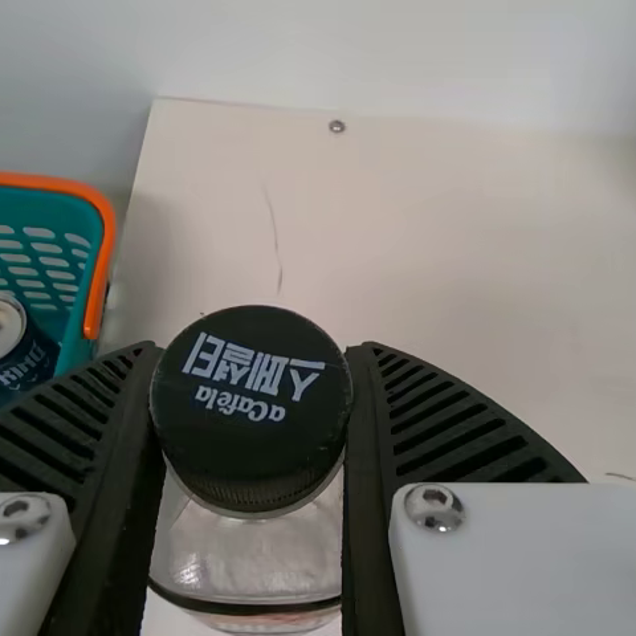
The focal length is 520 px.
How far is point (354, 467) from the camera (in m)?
0.085
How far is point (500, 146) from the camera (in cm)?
48.3
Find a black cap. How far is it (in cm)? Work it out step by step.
Pixel: (252, 383)
Opposite edges: (231, 509), (266, 307)
Apparent size = √((266 − 231)² + (509 − 307)²) = 205 px
True size ≈ 4.2 cm
Depth = focal length × true size ÷ apparent size = 520 × 4.2 ÷ 205 = 10.7 cm
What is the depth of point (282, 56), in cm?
43.7
